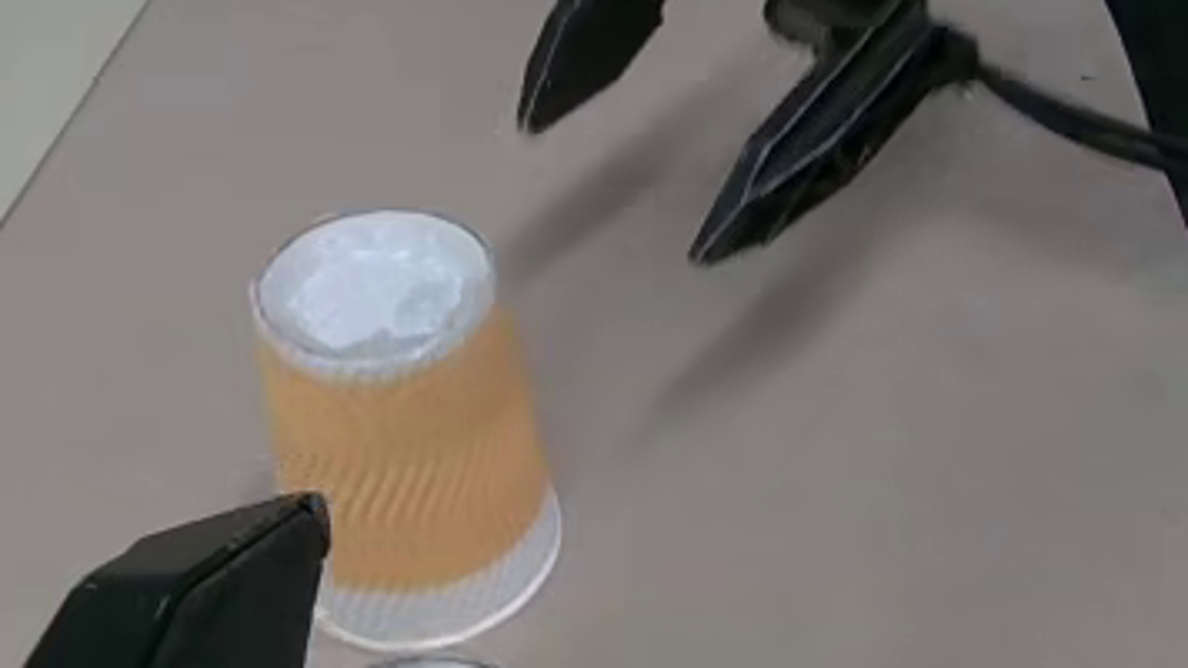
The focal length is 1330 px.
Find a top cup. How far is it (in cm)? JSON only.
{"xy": [392, 352], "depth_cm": 27.1}
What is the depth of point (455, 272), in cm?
28.3
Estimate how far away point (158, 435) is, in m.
0.370
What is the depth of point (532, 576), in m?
0.326
